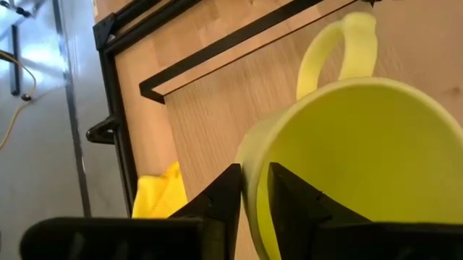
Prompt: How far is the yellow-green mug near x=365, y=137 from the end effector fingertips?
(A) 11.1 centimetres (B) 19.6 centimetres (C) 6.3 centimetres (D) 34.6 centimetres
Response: C

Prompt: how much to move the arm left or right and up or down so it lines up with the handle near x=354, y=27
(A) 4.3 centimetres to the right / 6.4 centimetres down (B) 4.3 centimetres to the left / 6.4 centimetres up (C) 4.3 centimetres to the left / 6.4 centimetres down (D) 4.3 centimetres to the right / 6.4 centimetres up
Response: D

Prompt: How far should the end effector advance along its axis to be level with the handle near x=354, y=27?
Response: 1.6 centimetres

